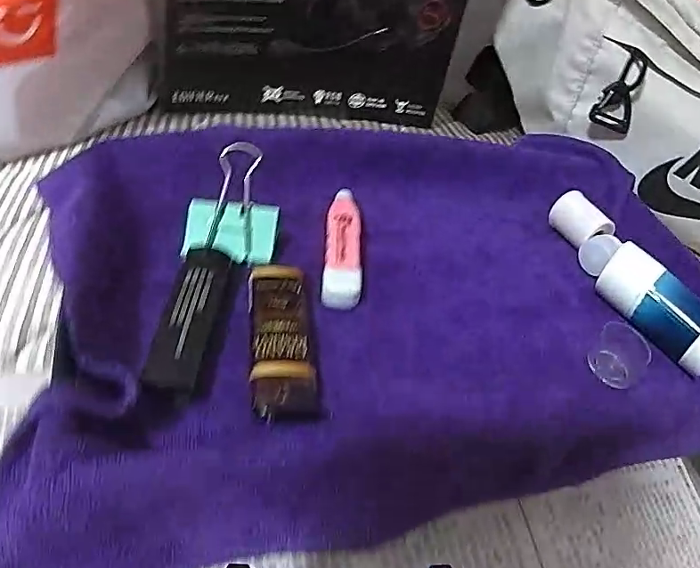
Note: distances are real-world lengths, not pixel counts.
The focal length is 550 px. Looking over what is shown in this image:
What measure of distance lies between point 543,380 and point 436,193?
5.64 inches

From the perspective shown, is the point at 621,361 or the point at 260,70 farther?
the point at 260,70

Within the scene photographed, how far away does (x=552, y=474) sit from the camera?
0.180 meters

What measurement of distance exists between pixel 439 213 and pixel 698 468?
0.643ft

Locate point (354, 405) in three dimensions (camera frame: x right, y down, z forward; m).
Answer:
(0.001, 0.044, 0.195)

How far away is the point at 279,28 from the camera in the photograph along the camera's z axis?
0.361 metres

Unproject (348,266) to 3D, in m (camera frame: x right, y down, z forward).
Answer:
(-0.001, -0.008, 0.240)

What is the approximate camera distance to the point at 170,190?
0.272 metres

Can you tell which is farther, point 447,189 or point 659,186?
point 659,186

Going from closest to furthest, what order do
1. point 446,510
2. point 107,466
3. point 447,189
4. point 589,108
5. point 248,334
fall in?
point 107,466 < point 446,510 < point 248,334 < point 447,189 < point 589,108

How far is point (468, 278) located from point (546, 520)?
0.424ft

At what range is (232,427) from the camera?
179mm

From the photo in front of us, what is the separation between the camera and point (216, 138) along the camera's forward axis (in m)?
0.284

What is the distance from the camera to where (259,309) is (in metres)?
0.213

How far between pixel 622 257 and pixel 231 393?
20.8 cm

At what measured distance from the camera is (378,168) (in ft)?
1.036

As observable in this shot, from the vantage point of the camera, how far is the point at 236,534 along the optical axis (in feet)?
0.467

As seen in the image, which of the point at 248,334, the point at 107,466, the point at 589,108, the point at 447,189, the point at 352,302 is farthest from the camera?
the point at 589,108

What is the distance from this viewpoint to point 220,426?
0.585ft

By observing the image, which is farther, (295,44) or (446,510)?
(295,44)

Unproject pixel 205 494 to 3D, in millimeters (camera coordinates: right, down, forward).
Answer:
(-39, 54, 133)

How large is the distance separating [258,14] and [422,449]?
0.326 meters

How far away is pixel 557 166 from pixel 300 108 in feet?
0.625
